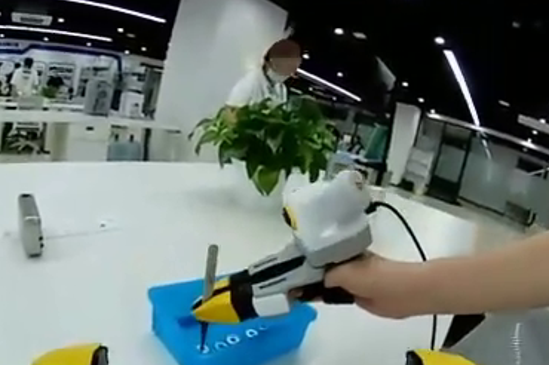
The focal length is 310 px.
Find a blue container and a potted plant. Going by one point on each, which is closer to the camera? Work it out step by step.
Blue container: pixel (241, 347), depth ≈ 27.3 cm
Potted plant: pixel (278, 140), depth ≈ 74.5 cm
Comparison: 27.3 < 74.5
Closer to the camera: blue container
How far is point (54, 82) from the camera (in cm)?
455.3
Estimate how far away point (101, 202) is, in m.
0.670
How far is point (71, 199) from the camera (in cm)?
64.5
